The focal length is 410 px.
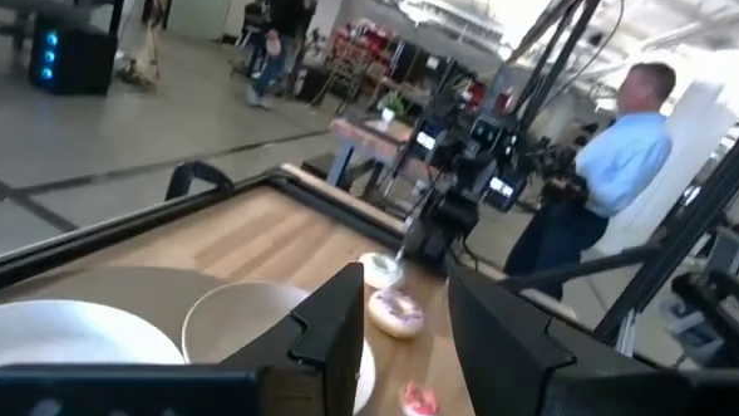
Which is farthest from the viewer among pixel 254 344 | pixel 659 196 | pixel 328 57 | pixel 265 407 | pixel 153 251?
pixel 328 57

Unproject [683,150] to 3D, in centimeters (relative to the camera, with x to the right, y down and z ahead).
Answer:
(360.9, -66.4, 456.5)

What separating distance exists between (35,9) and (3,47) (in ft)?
2.683

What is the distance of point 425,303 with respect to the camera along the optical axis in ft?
2.261

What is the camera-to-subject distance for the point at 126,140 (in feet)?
10.052

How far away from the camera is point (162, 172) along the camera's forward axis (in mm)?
2828

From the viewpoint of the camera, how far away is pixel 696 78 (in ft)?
14.880

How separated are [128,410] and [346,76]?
574.1 centimetres

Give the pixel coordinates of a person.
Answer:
[601, 174]

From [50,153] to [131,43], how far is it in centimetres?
288.5

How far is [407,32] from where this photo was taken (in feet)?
17.119

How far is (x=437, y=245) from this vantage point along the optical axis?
80.2 cm

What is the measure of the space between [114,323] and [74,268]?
0.121 meters

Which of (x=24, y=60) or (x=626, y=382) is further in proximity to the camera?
(x=24, y=60)

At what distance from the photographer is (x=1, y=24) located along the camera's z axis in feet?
11.241

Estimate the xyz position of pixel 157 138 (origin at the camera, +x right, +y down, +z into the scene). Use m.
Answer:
(-1.714, -0.557, 3.323)

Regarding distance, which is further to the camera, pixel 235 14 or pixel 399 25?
pixel 235 14

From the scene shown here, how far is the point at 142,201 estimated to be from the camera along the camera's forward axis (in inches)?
94.83
